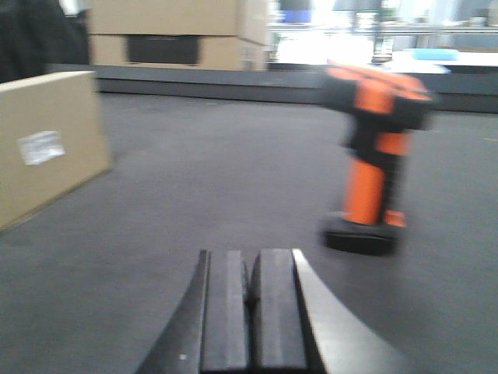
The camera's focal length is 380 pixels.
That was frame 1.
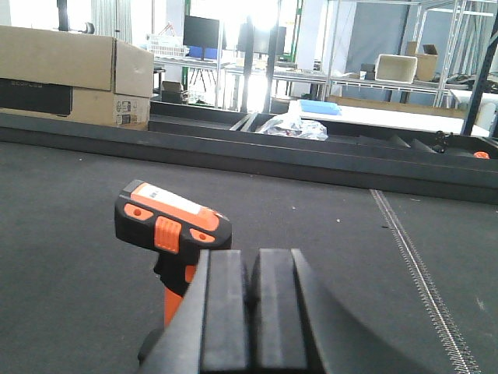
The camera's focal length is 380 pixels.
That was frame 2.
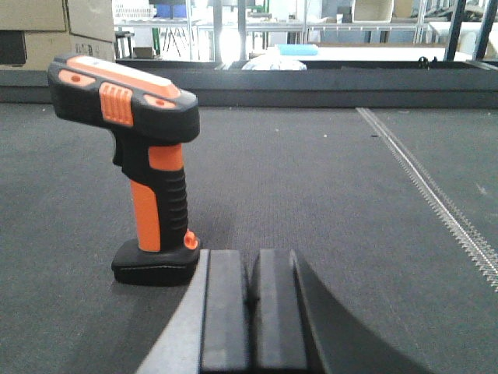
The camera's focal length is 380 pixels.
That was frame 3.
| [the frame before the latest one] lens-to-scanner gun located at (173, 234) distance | 12.6 inches |
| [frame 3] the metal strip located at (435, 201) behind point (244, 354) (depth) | 15.5 inches |
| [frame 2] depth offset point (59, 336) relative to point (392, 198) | -18.2 inches |
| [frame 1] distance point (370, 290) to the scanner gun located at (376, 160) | 4.3 inches |
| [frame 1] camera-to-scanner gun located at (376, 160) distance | 13.3 inches |
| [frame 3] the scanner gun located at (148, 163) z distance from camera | 11.7 inches |
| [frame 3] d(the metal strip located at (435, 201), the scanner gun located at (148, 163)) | 13.8 inches |
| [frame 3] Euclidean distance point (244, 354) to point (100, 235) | 14.5 inches |
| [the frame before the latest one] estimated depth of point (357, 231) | 28.1 inches |
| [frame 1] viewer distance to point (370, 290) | 12.7 inches |
